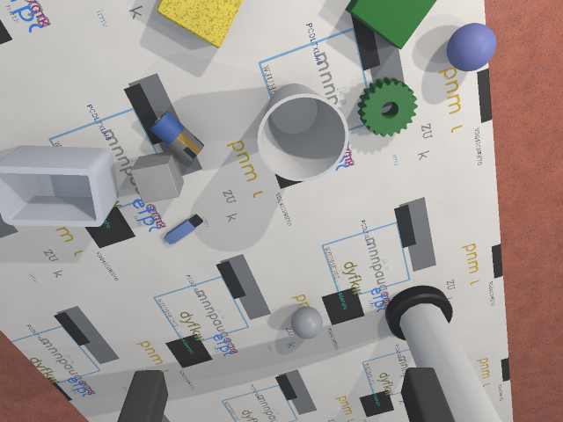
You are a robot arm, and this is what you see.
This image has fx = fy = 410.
TCP line-up move for the ball at 471,47 (millimetres; use signs: + is right and down):
+174, -62
fingertip-to-battery at 177,136 lateral offset (millimetres; count right as positive):
-102
point 274,239 camera depth (millimetres):
506
the block at 157,177 horizontal side vs hand:
left
